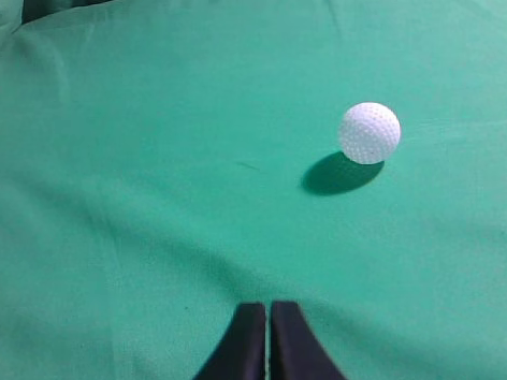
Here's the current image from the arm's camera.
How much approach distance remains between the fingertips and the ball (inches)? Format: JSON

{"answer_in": 8.4}

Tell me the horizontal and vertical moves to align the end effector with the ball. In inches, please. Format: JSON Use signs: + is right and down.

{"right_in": 2.5, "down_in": 0.0}

